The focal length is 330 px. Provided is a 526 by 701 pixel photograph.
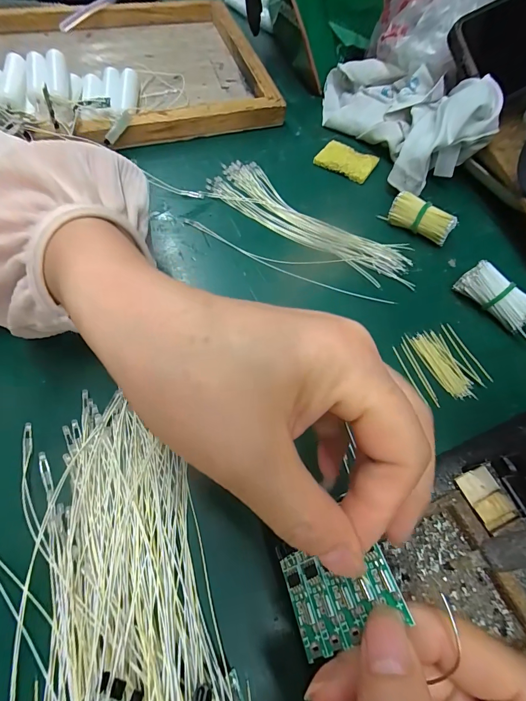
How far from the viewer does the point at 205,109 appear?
31.8cm

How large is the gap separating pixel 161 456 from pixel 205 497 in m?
0.036

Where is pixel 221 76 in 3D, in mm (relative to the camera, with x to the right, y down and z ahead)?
(-51, -334, 398)

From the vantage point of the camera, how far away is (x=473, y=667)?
0.307ft

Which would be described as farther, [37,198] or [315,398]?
[37,198]

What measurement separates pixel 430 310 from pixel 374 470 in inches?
7.06

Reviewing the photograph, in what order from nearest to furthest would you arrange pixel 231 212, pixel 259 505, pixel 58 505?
pixel 259 505 → pixel 58 505 → pixel 231 212

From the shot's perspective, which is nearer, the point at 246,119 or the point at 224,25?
the point at 246,119

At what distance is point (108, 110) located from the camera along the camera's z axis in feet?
1.017

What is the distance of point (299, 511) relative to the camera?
3.86 inches

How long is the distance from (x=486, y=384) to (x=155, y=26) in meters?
0.606

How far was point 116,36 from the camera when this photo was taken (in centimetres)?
43.4

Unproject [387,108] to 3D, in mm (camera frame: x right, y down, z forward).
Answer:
(122, -237, 320)

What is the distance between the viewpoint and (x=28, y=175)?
0.149 meters

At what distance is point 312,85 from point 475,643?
1.595 feet

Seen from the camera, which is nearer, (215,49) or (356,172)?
(356,172)

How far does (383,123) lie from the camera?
319 millimetres

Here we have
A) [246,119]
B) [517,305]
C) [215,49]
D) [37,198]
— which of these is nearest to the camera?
[37,198]

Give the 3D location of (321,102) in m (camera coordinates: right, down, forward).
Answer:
(0.067, -0.282, 0.372)

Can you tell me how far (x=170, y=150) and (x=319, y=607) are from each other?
382 mm

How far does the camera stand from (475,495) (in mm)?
170

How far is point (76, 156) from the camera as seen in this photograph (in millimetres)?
159

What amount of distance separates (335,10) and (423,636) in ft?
1.711
